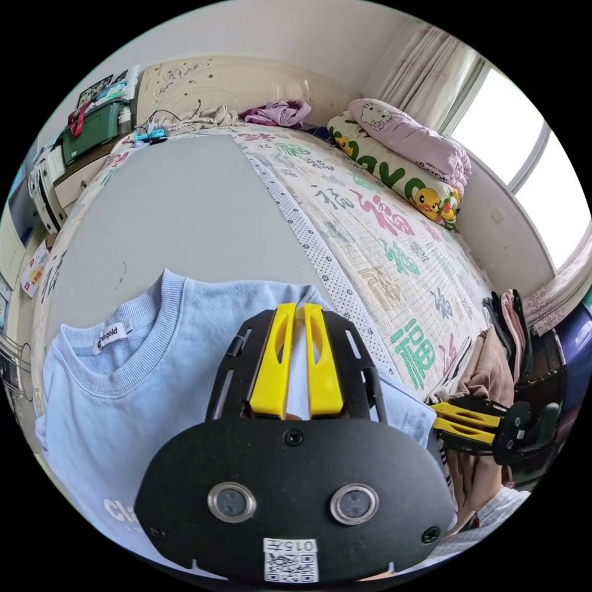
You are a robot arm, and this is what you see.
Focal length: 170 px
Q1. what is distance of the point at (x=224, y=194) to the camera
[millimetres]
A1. Somewhere near 303 millimetres.

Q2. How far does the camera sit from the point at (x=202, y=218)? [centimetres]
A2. Close to 25.2 centimetres.

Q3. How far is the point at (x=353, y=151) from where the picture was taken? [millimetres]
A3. I'd estimate 806 millimetres.

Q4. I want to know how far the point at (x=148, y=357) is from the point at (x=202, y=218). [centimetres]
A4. Looks like 23.6 centimetres.

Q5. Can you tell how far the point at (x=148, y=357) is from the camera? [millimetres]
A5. Close to 127 millimetres.

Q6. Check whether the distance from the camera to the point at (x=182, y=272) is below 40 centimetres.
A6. Yes.

